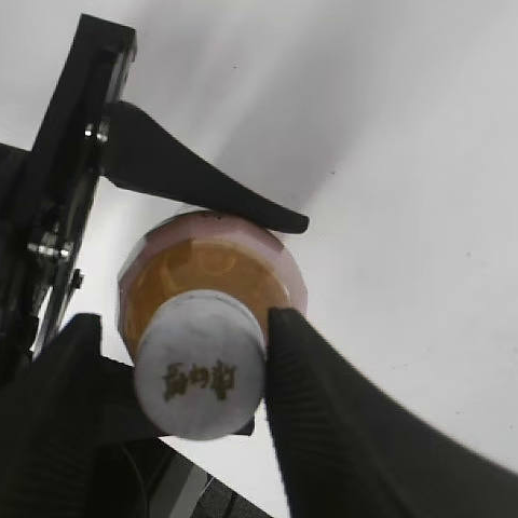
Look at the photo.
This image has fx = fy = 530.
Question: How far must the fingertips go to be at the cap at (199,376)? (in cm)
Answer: 0.8

